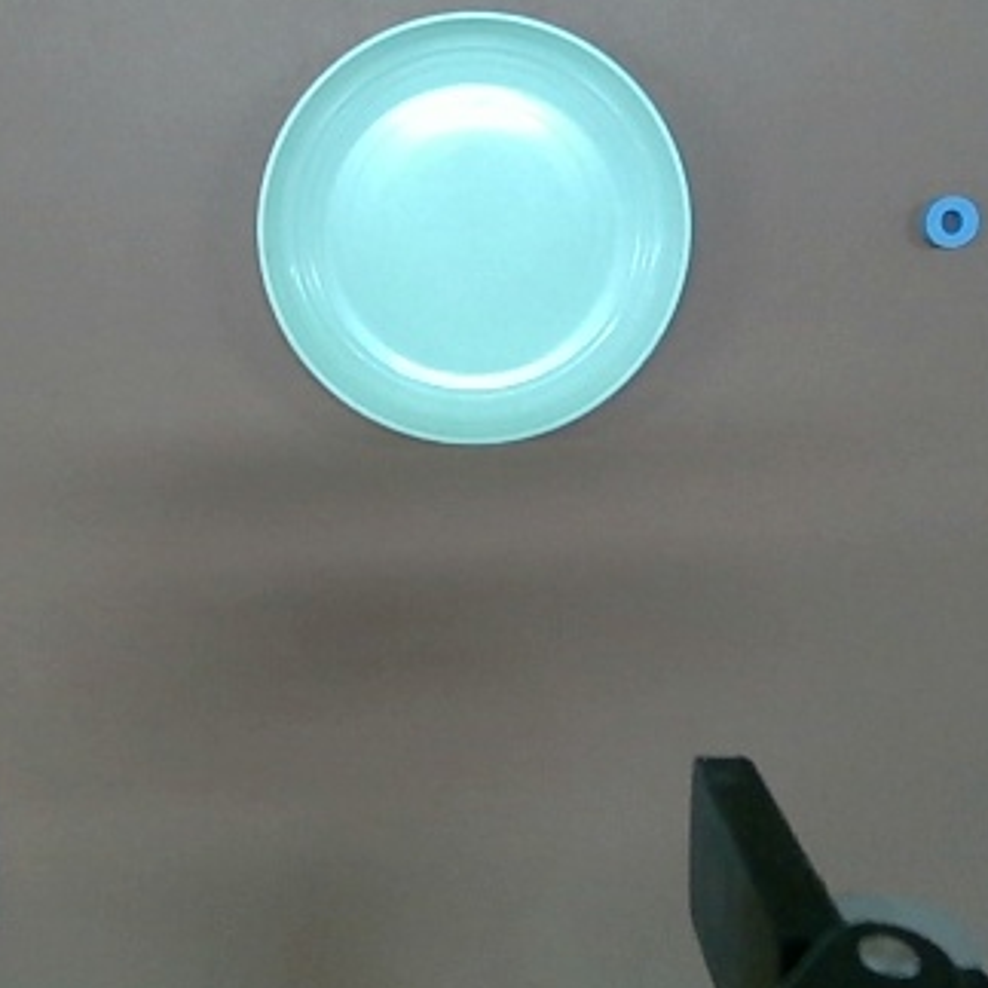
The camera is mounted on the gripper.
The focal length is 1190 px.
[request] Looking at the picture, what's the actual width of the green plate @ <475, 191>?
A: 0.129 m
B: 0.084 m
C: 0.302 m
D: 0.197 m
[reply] D
